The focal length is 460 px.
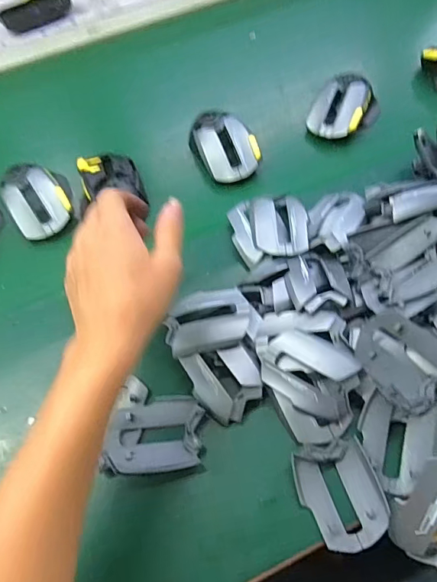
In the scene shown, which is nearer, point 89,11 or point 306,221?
point 306,221

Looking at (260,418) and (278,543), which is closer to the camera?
(278,543)

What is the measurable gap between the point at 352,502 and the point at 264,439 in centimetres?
8.2

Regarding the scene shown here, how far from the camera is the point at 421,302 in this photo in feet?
1.28

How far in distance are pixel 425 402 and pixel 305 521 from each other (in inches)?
5.24

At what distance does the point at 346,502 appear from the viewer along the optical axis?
0.36 metres

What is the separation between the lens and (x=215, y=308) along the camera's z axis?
0.42 meters

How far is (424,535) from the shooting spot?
0.25 m

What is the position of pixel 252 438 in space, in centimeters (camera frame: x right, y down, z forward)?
(2.9, 12.4, 38.6)

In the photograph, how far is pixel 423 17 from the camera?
0.93 m

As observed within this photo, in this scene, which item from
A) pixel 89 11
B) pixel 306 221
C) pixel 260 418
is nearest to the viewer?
pixel 260 418

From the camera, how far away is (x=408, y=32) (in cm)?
93.4

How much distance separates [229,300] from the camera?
418 mm

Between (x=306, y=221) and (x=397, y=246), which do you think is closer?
(x=397, y=246)

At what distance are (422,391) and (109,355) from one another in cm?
25.2

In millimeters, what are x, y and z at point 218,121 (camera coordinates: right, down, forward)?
(0, -197, 530)

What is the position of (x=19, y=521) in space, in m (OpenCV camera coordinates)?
(-0.110, 0.127, 0.252)

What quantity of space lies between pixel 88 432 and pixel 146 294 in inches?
3.70

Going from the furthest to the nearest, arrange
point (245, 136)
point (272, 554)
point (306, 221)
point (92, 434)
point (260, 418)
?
point (245, 136) → point (306, 221) → point (260, 418) → point (272, 554) → point (92, 434)

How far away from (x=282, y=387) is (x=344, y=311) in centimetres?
9.0

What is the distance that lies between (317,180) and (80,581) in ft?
1.48

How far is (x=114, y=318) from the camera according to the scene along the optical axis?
0.29m

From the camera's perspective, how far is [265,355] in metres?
0.39
